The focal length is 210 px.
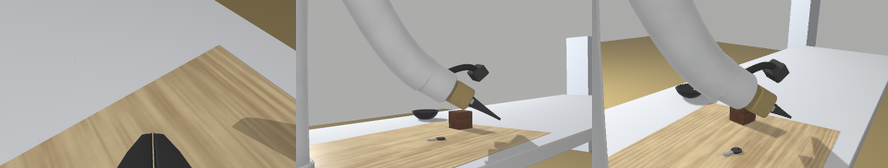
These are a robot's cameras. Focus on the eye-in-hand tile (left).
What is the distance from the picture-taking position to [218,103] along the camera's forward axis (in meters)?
0.144

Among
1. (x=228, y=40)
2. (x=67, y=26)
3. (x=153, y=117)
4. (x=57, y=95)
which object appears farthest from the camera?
(x=67, y=26)

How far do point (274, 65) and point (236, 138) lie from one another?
73mm

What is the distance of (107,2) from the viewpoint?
244mm

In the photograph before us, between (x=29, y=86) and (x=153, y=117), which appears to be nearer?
(x=153, y=117)

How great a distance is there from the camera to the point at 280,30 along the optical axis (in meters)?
1.109

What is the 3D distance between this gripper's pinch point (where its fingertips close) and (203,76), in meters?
0.077

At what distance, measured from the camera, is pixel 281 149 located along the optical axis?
0.396ft

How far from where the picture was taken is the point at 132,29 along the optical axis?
20.7cm

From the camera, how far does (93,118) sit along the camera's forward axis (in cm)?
14.5

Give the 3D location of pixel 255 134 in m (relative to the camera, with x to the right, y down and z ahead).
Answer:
(0.065, 0.030, 0.128)

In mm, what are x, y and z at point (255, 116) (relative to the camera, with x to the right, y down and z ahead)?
(69, 21, 135)

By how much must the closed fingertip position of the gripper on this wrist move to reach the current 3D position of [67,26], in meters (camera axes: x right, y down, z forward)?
(-0.087, -0.086, 0.118)

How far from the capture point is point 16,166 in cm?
12.8

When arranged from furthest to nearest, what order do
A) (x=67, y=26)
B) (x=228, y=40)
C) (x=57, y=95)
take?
(x=67, y=26), (x=228, y=40), (x=57, y=95)

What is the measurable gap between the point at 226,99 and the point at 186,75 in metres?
0.034

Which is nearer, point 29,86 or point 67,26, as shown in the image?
point 29,86

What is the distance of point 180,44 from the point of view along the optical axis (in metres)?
0.186

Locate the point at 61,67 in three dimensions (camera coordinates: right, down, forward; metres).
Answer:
(-0.075, -0.014, 0.181)

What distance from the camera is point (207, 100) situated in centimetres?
14.6

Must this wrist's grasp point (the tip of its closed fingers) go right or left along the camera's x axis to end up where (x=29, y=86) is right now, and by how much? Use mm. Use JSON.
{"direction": "left", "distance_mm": 98}

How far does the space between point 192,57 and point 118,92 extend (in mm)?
68

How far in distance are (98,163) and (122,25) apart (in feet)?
0.448

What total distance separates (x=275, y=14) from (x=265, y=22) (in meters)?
0.101
